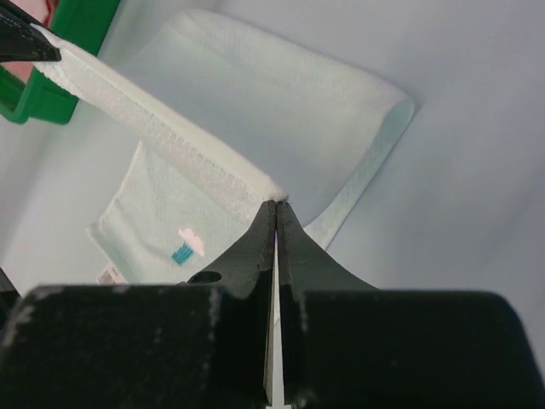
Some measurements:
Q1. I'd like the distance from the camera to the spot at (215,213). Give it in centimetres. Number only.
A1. 30.6

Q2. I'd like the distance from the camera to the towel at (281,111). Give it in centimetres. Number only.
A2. 29.7

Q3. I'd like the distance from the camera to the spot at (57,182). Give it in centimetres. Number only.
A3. 43.5

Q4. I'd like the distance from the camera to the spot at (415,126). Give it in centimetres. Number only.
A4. 23.9

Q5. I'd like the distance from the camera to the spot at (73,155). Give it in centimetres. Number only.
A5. 42.8

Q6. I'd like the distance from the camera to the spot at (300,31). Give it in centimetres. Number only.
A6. 30.1

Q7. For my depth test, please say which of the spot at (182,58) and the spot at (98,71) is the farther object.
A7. spot at (182,58)

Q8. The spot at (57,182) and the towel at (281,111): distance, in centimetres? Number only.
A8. 32.8

